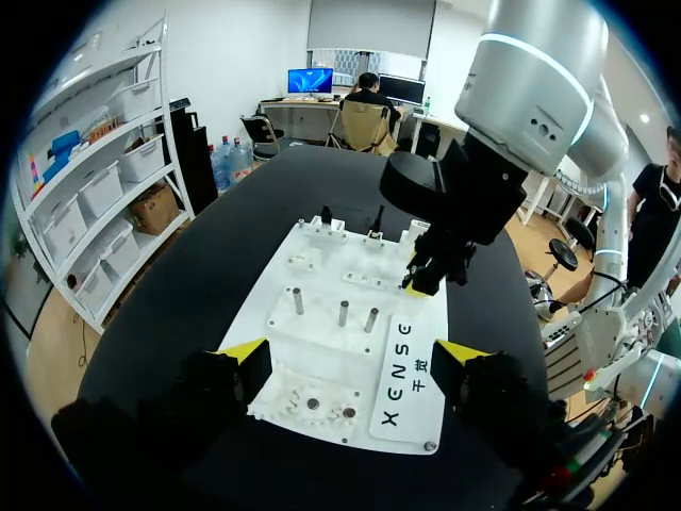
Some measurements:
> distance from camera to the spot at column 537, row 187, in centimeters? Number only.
213.5
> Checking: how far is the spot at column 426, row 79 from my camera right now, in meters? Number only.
1.979
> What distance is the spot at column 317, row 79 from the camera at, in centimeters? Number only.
208.6
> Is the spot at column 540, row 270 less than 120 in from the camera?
yes
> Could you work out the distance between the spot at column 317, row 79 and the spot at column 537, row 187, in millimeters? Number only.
3208
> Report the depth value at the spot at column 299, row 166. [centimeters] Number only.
58.0
